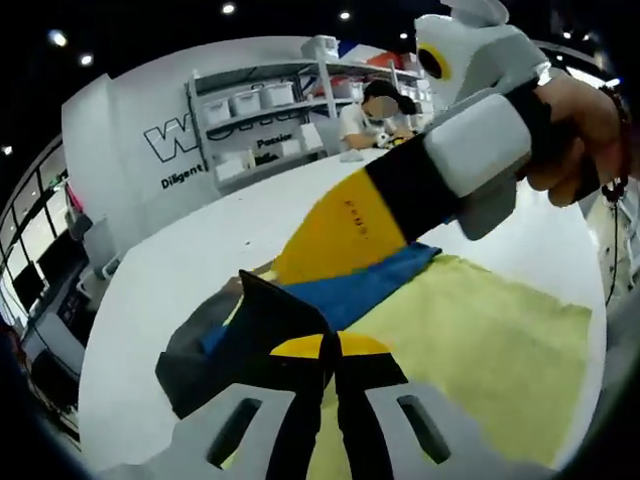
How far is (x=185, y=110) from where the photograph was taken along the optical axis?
1.77 meters

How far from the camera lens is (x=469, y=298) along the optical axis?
0.18 metres

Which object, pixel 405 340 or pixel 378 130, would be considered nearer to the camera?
pixel 405 340

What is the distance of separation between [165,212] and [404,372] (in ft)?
3.56

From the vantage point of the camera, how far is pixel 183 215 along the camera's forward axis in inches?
34.85

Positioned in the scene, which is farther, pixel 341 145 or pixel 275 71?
pixel 275 71

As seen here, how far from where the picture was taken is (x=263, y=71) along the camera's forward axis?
1.82 m

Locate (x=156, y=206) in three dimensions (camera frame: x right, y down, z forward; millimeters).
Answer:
(-780, -159, 790)

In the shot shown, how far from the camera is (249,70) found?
5.374 ft

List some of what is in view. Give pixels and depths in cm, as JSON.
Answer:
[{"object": "yellow template", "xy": [481, 350], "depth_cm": 12.6}, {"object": "shirt", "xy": [330, 300], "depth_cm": 23.1}]

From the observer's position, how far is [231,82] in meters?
1.82

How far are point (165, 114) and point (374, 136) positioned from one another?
230.1 cm

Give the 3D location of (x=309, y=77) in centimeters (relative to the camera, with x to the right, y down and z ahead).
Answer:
(-16.5, -244.3, 252.5)

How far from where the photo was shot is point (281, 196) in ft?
2.12

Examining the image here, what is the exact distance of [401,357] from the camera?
0.498 ft

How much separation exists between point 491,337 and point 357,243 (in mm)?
171

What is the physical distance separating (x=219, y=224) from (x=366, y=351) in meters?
0.58

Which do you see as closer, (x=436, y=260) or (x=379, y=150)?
(x=436, y=260)
